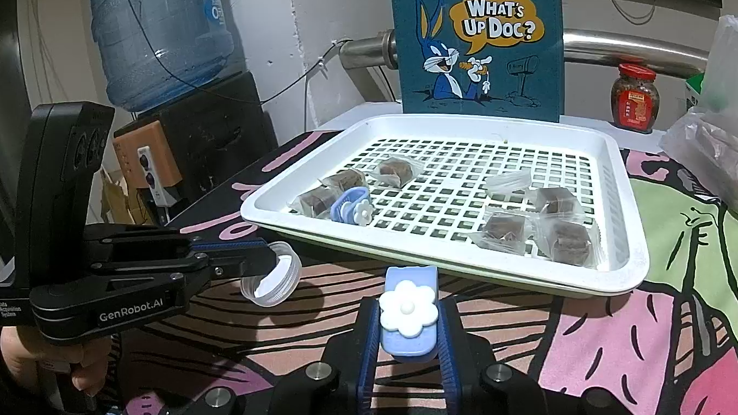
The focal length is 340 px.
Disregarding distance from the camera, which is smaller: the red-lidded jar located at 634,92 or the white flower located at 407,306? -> white flower
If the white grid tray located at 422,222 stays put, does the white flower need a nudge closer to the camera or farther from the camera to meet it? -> farther
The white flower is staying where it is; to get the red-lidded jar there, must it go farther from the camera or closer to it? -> closer
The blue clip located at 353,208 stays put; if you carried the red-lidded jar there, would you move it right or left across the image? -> left
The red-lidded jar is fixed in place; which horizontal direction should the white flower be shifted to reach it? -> right
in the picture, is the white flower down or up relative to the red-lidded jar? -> down
